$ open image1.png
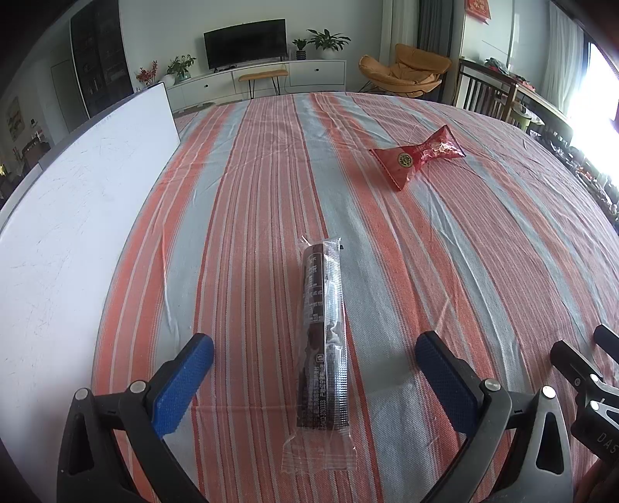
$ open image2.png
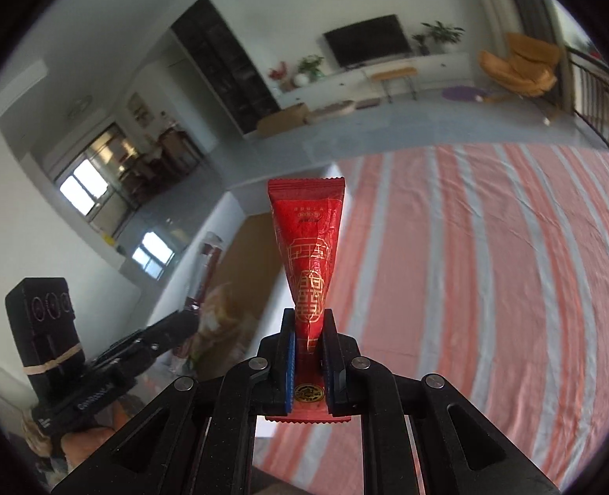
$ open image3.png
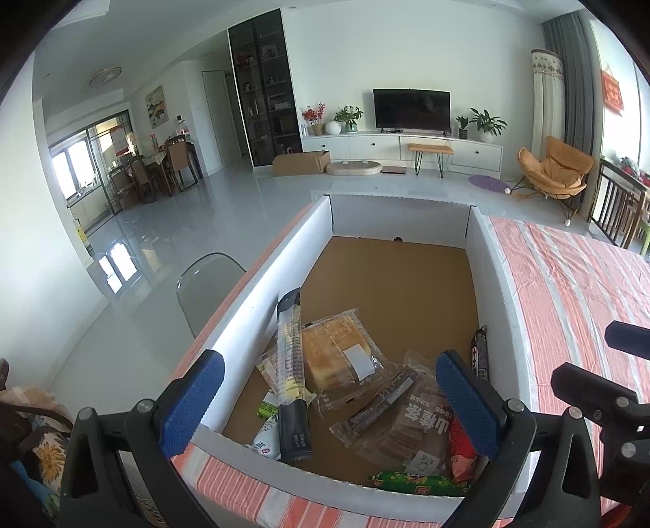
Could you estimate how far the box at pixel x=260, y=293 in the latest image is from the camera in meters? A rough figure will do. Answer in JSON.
{"result_m": 0.30}
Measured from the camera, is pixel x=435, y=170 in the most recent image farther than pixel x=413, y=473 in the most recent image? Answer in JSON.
{"result": true}
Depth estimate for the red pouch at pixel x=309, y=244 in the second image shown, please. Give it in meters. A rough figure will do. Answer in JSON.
{"result_m": 0.11}
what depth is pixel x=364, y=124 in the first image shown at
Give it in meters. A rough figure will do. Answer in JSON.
{"result_m": 0.27}
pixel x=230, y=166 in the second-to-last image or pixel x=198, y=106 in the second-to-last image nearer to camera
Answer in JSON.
{"result": "pixel x=230, y=166 in the second-to-last image"}
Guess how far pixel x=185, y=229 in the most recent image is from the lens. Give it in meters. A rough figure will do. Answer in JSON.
{"result_m": 2.16}
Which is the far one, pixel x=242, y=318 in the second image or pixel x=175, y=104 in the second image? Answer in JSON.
{"result": "pixel x=175, y=104 in the second image"}
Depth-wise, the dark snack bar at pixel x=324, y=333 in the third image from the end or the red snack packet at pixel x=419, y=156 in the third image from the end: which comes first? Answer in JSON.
{"result": "dark snack bar"}
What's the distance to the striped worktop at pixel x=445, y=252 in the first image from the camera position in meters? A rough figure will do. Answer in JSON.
{"result_m": 0.14}
